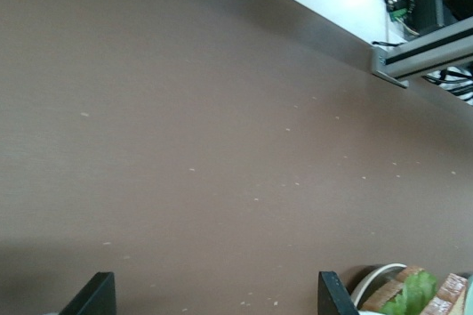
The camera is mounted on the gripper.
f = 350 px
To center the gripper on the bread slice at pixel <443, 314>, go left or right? My answer: right.
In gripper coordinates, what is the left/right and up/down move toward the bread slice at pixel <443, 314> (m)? Go 0.20 m right and 0.11 m down.
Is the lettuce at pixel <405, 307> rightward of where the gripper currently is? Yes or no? Yes
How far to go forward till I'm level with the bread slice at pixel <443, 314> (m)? Around 0.15 m forward.
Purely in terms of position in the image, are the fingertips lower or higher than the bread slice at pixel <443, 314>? In the image, the fingertips appear higher than the bread slice at pixel <443, 314>.
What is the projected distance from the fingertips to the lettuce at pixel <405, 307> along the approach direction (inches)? About 7 in, forward only.
